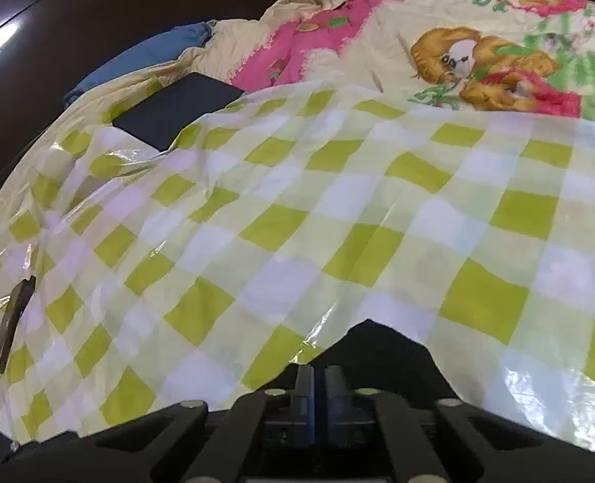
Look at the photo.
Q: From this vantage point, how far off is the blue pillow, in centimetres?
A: about 72.9 centimetres
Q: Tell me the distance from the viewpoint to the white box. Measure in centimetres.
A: can't see any white box
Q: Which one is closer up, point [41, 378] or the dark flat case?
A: point [41, 378]
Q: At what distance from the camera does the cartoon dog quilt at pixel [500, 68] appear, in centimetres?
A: about 46.1 centimetres
